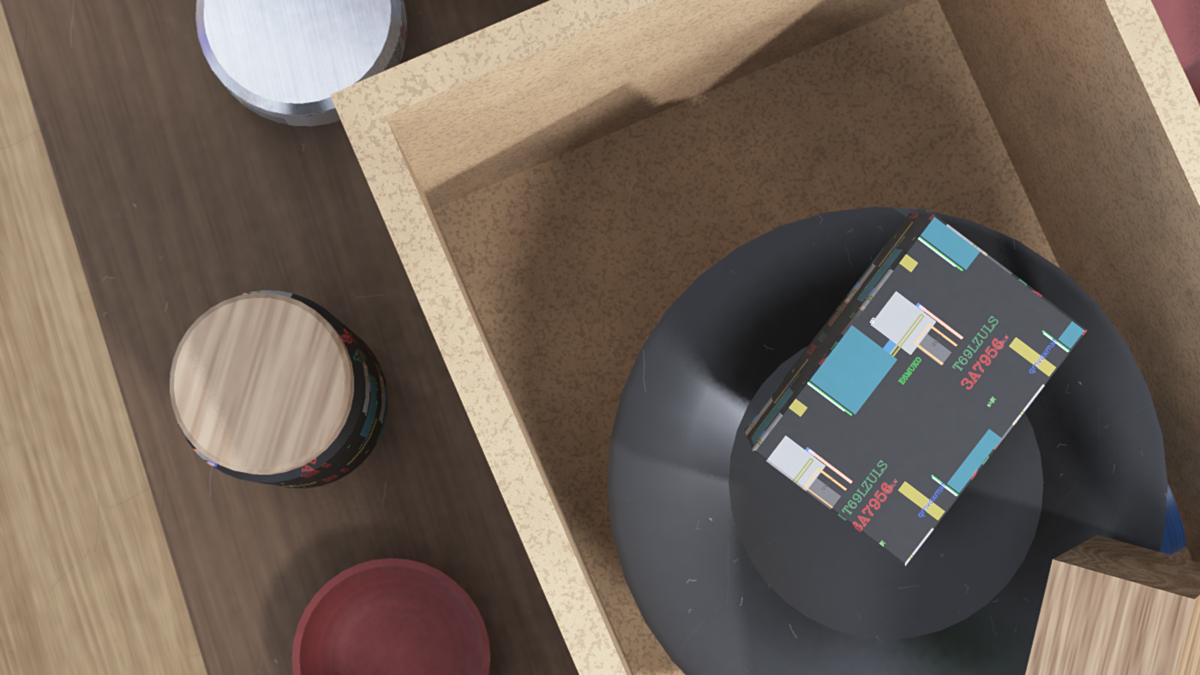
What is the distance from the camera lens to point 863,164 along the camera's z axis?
96.9 cm

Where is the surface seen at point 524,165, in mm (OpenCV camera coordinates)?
(-32, -72, 956)

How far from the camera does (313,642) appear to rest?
0.940 m

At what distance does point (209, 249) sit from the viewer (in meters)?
0.969

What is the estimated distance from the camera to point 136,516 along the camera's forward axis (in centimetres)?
185.7

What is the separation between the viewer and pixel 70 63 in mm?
976

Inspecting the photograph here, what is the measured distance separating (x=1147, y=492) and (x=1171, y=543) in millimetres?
60

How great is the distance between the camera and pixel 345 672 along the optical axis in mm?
949

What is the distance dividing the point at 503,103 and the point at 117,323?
24.1cm

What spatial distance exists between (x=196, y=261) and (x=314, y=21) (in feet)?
0.375

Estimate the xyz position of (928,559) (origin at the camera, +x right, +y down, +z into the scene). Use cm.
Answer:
(12.3, 8.3, 85.9)

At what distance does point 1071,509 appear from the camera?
0.844 metres

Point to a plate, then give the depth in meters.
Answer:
(796, 563), 0.870 meters

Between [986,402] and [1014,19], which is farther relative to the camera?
[1014,19]

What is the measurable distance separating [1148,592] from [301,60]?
0.408m

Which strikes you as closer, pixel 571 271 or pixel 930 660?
pixel 930 660

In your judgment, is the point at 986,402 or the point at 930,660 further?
the point at 930,660

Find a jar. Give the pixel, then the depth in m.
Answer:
(278, 391), 0.838 m

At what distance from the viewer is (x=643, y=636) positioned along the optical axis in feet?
3.123
